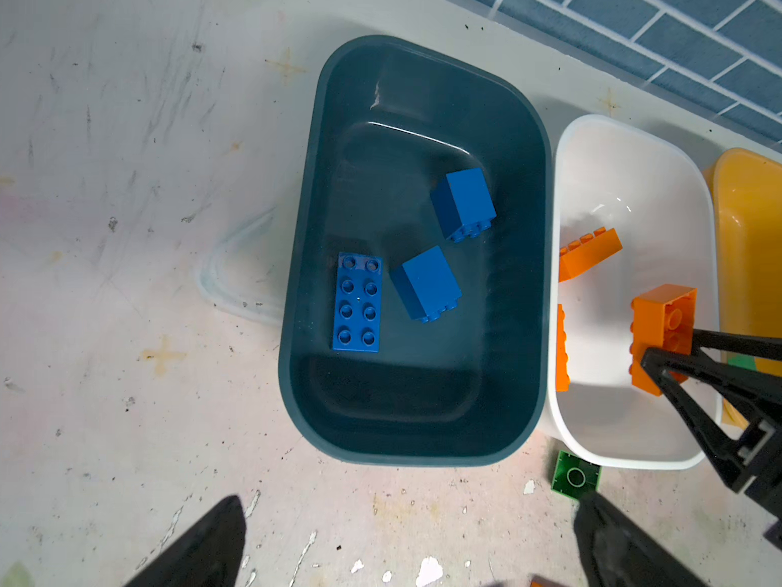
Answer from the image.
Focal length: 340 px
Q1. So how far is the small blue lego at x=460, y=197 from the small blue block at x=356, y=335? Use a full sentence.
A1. The vector from the small blue lego at x=460, y=197 to the small blue block at x=356, y=335 has a length of 12.3 cm.

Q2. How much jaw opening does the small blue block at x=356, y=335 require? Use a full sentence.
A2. A grasp on the small blue block at x=356, y=335 requires a jaw opening of about 3.1 cm.

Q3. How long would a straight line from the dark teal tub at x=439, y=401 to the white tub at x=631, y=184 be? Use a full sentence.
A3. A string stretched from the dark teal tub at x=439, y=401 to the white tub at x=631, y=184 would measure 25.8 cm.

